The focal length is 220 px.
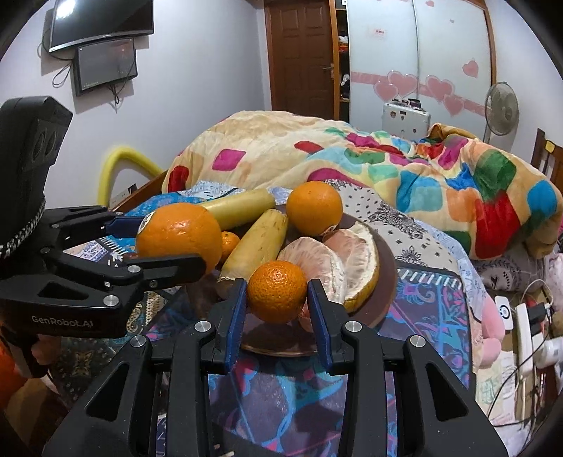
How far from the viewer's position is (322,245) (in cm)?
17.4

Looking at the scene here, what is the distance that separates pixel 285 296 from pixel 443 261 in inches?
7.99

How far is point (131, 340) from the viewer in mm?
62

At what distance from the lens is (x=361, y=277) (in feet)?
0.516

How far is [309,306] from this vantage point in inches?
4.23

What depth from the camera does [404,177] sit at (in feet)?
1.426

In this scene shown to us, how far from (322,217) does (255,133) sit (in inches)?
22.56

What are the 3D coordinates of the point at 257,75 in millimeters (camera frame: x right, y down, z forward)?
(-221, -1927, 2149)

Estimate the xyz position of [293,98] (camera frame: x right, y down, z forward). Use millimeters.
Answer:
(224, -1659, 2318)

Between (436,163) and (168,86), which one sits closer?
(436,163)

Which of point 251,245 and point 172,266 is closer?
point 172,266

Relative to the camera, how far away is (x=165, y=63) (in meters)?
1.040

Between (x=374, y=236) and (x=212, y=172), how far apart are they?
19.57 inches

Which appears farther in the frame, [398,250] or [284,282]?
[398,250]

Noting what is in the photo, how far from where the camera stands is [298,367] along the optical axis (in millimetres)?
132

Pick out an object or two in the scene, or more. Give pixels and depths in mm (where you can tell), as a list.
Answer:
- tiny mandarin (229, 243)
- small mandarin (276, 292): 108 mm
- yellow tube (116, 165): 989 mm
- brown plate (385, 267): 175 mm

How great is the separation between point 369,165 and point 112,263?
58.1 centimetres

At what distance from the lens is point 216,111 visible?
5.711 ft
